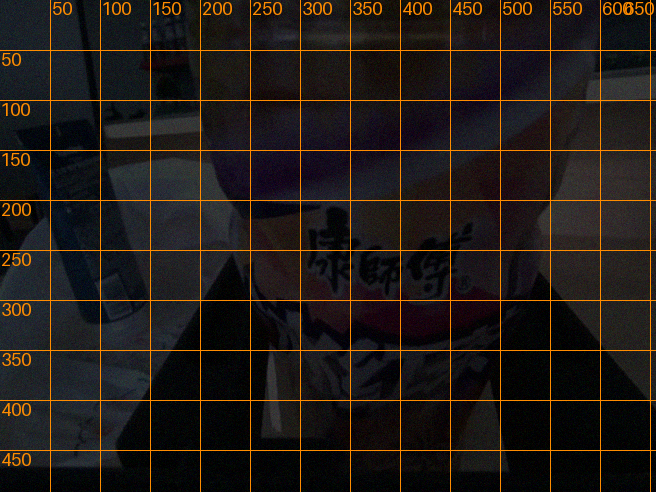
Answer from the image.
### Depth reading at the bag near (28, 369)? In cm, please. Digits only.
36.2

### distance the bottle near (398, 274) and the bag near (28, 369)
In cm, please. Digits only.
39.6

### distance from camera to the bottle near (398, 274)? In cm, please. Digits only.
7.0

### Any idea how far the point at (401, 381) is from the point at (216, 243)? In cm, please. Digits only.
44.3

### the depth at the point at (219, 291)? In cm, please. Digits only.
10.0

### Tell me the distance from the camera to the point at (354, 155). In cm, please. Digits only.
6.2

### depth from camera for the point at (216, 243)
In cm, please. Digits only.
50.3

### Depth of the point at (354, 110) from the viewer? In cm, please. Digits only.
5.9

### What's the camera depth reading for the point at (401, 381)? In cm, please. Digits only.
8.3

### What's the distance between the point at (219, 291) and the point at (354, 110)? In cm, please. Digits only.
5.7

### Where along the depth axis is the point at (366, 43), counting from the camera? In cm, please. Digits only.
5.4

